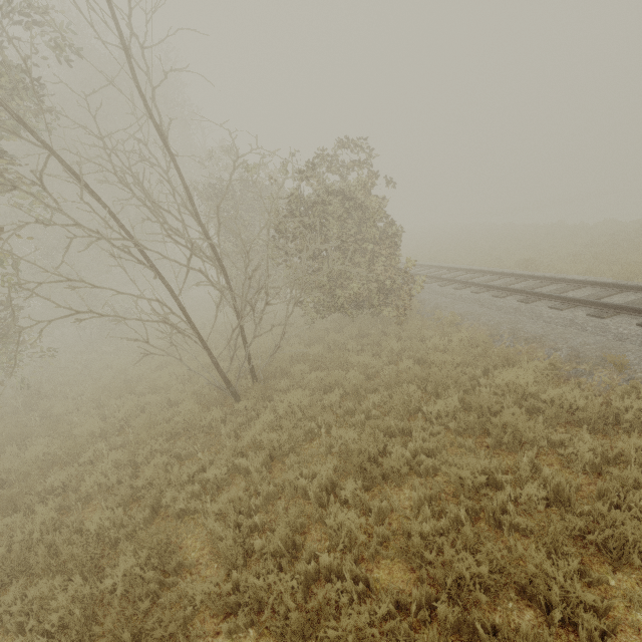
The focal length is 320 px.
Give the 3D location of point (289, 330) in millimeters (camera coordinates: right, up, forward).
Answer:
(-1213, -366, 12320)

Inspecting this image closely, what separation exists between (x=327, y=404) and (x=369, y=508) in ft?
9.69

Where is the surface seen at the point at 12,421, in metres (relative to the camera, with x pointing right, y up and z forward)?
(-8.39, -2.74, 8.73)

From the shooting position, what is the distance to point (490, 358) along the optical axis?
25.3 ft

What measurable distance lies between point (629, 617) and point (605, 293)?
8082 millimetres

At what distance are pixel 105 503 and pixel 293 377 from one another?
4342 millimetres

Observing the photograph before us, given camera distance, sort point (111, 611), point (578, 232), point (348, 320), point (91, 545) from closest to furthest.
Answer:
point (111, 611), point (91, 545), point (348, 320), point (578, 232)

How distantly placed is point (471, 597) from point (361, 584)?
1.12m

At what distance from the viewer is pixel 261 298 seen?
14.6 meters

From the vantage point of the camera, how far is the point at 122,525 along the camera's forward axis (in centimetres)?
483

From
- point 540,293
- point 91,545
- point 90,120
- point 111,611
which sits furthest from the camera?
point 90,120

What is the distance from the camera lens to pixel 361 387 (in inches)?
296

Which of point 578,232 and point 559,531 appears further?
point 578,232

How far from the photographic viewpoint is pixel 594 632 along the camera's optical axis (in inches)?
104

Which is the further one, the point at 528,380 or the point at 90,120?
the point at 90,120

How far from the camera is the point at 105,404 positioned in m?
8.92

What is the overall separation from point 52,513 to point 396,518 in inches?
200

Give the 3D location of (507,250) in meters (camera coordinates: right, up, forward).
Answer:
(10.77, 4.09, 18.58)

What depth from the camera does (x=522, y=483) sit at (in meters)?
4.29

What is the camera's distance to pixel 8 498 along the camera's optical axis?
218 inches

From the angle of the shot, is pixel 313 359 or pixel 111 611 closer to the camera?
pixel 111 611

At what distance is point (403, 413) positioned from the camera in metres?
6.09

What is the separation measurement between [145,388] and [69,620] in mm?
6663
